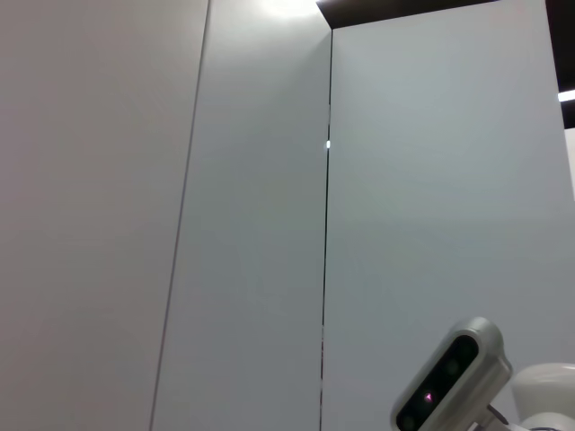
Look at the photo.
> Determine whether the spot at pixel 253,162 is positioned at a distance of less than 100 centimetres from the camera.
Yes
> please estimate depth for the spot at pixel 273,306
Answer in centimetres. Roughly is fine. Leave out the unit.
79
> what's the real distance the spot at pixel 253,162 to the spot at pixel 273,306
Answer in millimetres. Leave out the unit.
211
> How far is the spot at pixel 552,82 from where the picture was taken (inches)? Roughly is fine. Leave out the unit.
37
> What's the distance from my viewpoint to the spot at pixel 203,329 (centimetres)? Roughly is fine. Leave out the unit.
62
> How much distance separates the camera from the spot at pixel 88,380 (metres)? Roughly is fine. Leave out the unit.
0.45
